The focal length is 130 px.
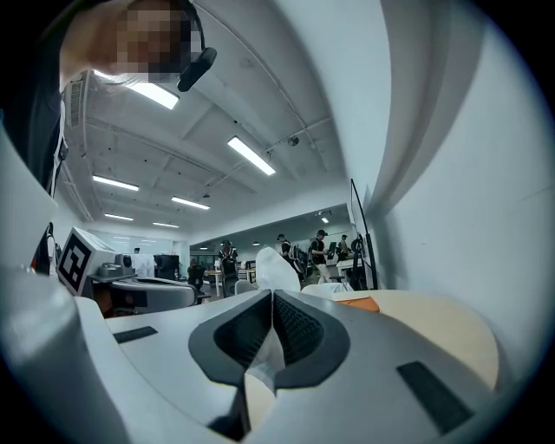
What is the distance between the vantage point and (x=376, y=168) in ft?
2.323

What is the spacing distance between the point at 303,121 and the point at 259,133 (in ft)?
2.602

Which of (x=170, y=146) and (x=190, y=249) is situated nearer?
(x=170, y=146)

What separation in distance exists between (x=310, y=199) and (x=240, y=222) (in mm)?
2576

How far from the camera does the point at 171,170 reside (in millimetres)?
2880

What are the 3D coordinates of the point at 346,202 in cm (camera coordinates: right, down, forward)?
(174.5, -54.1, 297.7)

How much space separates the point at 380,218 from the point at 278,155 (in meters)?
2.268

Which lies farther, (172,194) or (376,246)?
(172,194)

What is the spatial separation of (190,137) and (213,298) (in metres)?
4.030

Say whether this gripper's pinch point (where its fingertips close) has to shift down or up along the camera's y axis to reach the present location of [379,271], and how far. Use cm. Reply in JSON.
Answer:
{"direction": "down", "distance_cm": 83.0}

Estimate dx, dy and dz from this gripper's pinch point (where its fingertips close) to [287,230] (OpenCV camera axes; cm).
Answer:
(49.1, 19.5, 529.1)

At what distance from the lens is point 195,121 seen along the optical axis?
1.728 meters

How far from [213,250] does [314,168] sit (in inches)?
219.89

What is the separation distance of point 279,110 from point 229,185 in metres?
2.778

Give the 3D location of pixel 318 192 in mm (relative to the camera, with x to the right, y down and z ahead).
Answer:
(1157, -848, 3378)

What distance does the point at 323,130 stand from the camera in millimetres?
2017

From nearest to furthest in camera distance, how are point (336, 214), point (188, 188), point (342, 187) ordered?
point (342, 187)
point (188, 188)
point (336, 214)

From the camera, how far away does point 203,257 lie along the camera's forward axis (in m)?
5.654

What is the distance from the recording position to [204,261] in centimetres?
561.1

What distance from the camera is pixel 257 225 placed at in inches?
167.14

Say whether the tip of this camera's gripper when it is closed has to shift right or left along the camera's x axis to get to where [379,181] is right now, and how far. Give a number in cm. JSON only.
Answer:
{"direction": "right", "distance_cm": 78.6}

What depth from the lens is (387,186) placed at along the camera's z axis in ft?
2.857

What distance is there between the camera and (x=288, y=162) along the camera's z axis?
2.922 m

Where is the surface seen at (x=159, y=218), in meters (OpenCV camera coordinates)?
(-5.361, -0.290, 4.879)

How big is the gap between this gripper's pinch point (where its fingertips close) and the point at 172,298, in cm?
12.8

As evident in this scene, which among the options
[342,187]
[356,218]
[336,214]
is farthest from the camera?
[336,214]
